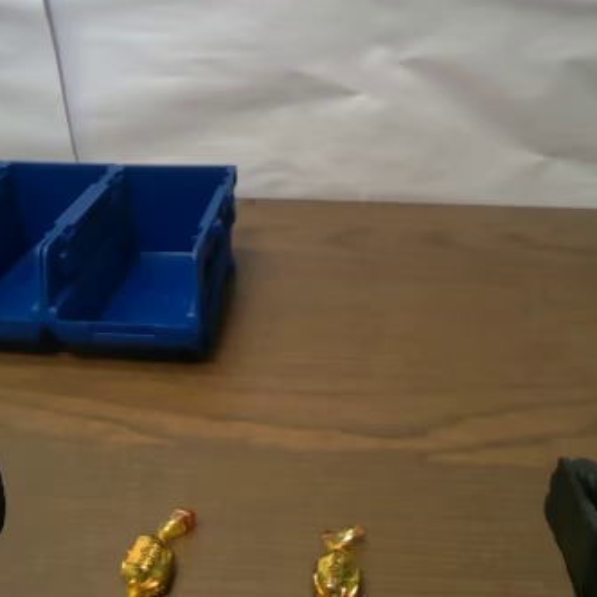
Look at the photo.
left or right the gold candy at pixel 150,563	Left
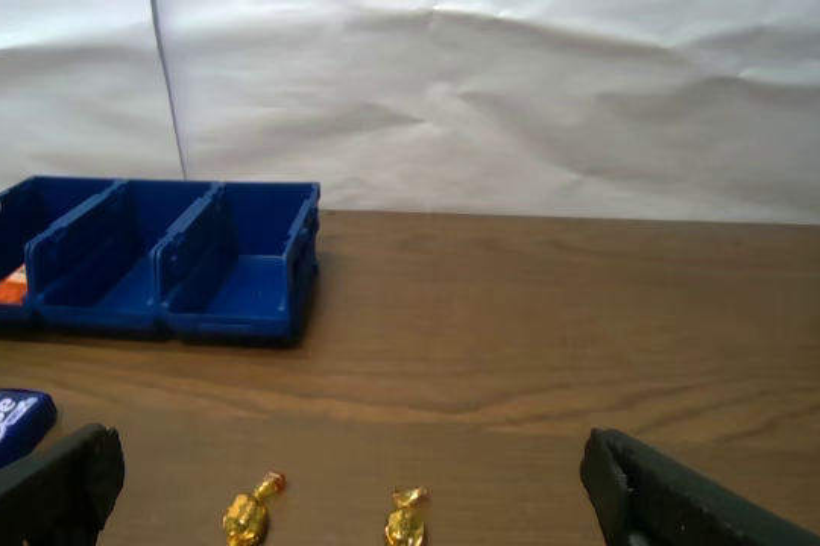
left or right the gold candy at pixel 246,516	Left
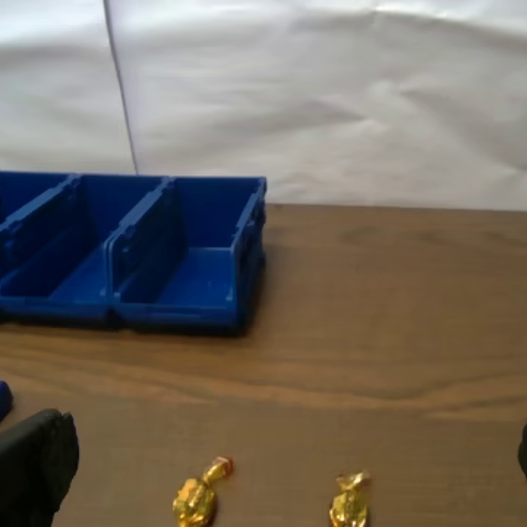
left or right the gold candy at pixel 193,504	Left
